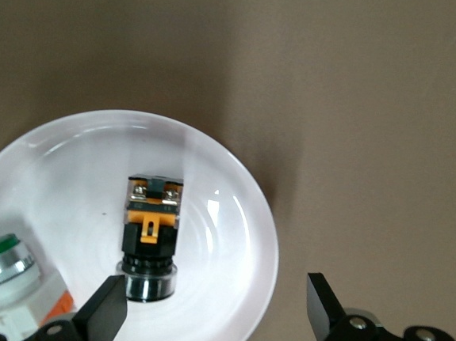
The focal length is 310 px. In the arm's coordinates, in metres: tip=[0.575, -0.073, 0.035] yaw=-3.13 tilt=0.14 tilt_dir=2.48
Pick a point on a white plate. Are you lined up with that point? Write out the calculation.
White plate: pixel (235, 214)
Where the gripper would land: (212, 247)
Gap right in the picture ≈ 0.015 m
Gap up in the picture ≈ 0.023 m
Picture right, in the arm's axes = (cos(yaw), sin(yaw)) = (cos(-3.13), sin(-3.13)) = (-1.000, -0.012)
Picture up, in the arm's axes = (-sin(yaw), cos(yaw)) = (0.012, -1.000)
Move = gap right × picture right + gap up × picture up = 0.015 × (-1.000, -0.012) + 0.023 × (0.012, -1.000) = (-0.015, -0.023) m
New position = tip + move = (0.575, -0.073) + (-0.015, -0.023) = (0.560, -0.096) m
Distance to move = √((-0.015)² + (-0.023)²) = 0.027 m
Lined up (within 0.02 m)? 0.027 ≥ 0.02, so no
